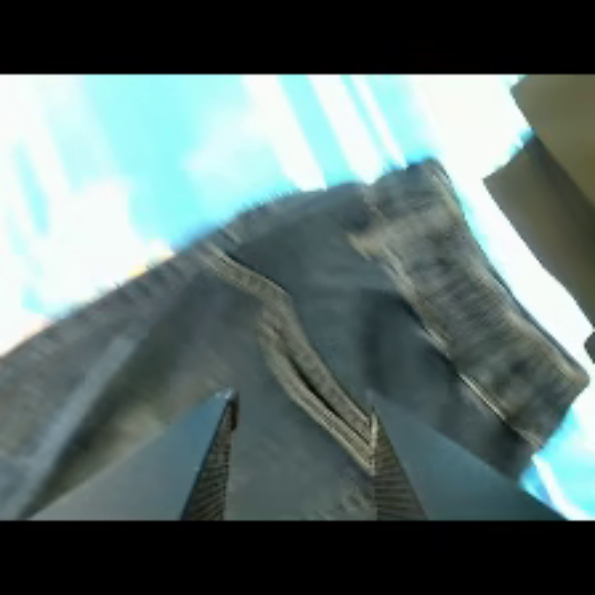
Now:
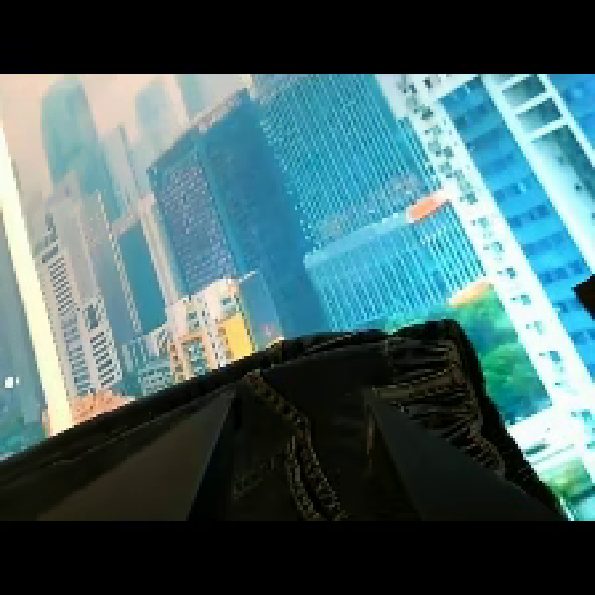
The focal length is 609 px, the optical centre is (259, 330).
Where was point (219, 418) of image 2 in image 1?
on the gripper
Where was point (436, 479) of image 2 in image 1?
on the gripper
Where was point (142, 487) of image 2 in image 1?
on the gripper
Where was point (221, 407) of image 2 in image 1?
on the gripper
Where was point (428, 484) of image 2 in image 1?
on the gripper
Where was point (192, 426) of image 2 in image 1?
on the gripper
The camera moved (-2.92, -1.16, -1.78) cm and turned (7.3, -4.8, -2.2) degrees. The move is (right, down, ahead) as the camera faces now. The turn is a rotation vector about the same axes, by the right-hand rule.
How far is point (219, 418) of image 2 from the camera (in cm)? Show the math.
Same point in image 1: it moves with the camera, so can't triangulate
Estimated depth ≈ 14.4 cm
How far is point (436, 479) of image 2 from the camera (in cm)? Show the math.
Same point in image 1: it moves with the camera, so can't triangulate
Estimated depth ≈ 11.4 cm
